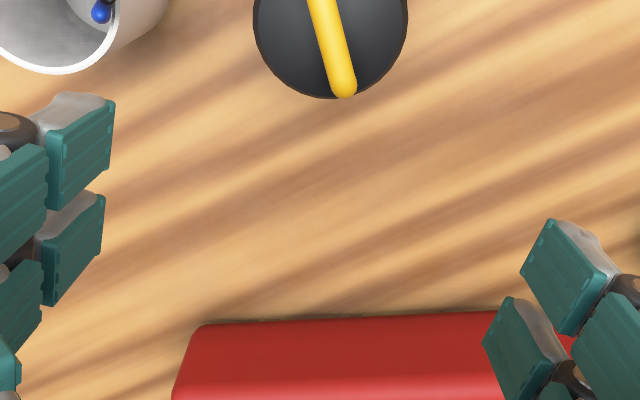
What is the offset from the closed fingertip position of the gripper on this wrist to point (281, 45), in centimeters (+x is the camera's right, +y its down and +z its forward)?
(-1.8, -8.3, 9.6)

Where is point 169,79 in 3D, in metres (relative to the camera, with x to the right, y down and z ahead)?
(-0.103, -0.082, 0.353)

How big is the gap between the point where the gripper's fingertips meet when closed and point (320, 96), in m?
0.126

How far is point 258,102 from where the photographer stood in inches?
14.14

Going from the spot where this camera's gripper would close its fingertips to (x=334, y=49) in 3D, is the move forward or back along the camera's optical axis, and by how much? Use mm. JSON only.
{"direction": "forward", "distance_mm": 72}

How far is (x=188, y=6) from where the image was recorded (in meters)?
0.332

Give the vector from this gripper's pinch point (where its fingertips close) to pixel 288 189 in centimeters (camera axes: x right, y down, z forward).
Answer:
(-2.3, -1.8, 23.9)

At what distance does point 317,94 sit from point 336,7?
5.0 centimetres

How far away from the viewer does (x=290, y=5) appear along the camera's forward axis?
0.236 metres

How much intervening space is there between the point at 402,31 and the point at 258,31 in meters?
0.068

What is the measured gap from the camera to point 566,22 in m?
0.332

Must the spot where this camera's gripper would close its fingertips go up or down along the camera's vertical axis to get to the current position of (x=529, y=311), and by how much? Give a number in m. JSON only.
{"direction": "down", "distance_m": 0.022}

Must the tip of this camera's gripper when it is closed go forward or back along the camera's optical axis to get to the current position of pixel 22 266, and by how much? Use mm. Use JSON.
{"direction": "back", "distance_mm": 38}

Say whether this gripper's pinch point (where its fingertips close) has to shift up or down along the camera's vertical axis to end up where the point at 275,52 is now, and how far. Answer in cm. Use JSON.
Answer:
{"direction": "up", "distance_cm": 8.0}

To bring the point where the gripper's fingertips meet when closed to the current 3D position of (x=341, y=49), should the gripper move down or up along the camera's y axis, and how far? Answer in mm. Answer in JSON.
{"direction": "up", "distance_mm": 74}

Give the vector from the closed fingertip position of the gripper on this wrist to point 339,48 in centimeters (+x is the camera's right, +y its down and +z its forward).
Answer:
(0.9, -7.5, 7.2)

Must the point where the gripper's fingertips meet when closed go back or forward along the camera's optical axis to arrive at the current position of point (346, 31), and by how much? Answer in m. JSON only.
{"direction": "forward", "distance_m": 0.089}

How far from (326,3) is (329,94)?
0.173 feet

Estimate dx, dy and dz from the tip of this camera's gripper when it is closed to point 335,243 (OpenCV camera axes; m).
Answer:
(0.013, 0.024, 0.260)

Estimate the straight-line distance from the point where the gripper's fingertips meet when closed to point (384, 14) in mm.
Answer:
134
